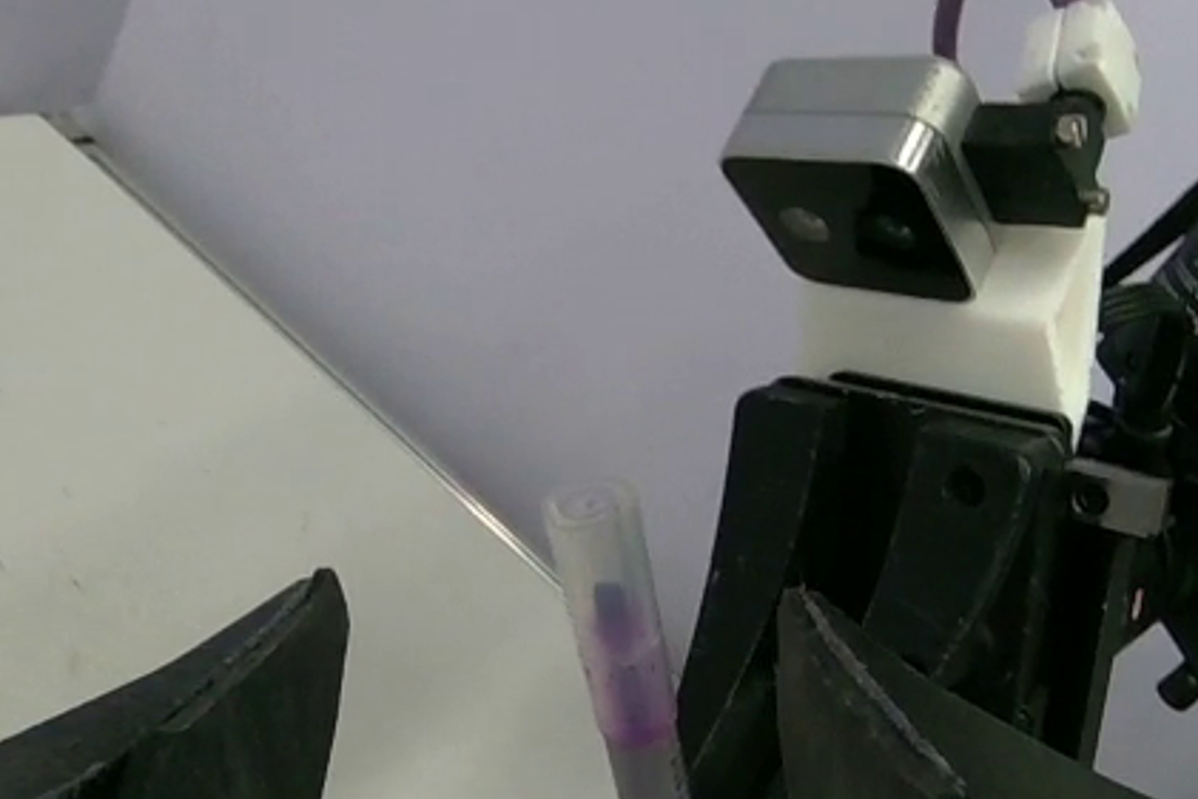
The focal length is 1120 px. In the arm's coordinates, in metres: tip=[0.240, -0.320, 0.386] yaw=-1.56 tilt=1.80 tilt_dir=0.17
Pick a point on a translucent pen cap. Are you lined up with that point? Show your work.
Translucent pen cap: at (593, 533)
Where the gripper would land if lowered straight down: (560, 608)
Gap right in the image ≈ -0.002 m
Gap up in the image ≈ 0.002 m
Image right, in the arm's axes = (cos(yaw), sin(yaw)) = (cos(-1.56), sin(-1.56)) = (0.011, -1.000)
Image up, in the arm's axes = (-sin(yaw), cos(yaw)) = (1.000, 0.011)
Move = gap right × image right + gap up × image up = -0.002 × (0.011, -1.000) + 0.002 × (1.000, 0.011) = (0.002, 0.002) m
New position = tip + move = (0.240, -0.320) + (0.002, 0.002) = (0.242, -0.318) m
Distance to move = √(0.002² + 0.002²) = 0.003 m
Lined up (within 0.02 m)? 0.003 < 0.02, so yes
